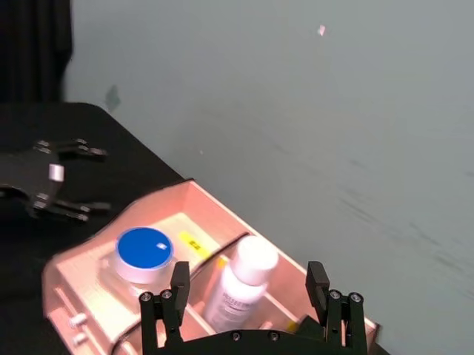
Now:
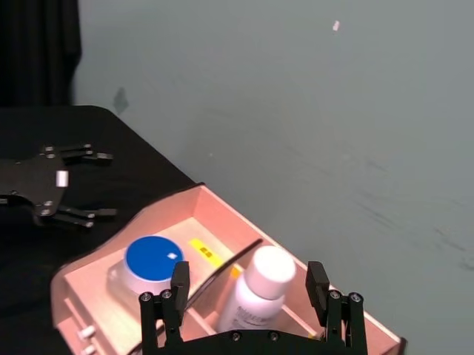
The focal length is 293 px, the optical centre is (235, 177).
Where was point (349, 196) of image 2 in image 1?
[333, 193]
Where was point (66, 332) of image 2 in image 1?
[57, 320]
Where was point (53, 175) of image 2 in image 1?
[47, 168]
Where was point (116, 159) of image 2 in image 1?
[109, 155]
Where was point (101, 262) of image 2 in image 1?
[92, 253]
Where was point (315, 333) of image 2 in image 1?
[296, 319]
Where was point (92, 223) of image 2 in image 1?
[87, 217]
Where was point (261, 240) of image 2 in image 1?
[248, 233]
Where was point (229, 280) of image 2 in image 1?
[215, 270]
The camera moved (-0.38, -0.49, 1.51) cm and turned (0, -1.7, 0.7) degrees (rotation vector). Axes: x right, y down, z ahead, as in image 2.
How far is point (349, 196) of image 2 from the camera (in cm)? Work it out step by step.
In image 1: (333, 193)
Lens distortion: small
Without the rotation = (333, 193) rotated by (0, 1.7, -0.7) degrees = (343, 192)
Shift in x = 343 − 349 = -6 px, too small to triangulate
Estimated depth ≈ 42.6 cm
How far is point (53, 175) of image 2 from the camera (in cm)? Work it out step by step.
In image 1: (47, 168)
Lens distortion: small
Without the rotation = (47, 168) rotated by (0, 1.7, -0.7) degrees = (59, 170)
Shift in x = 59 − 53 = 6 px, too small to triangulate
Estimated depth ≈ 31.1 cm
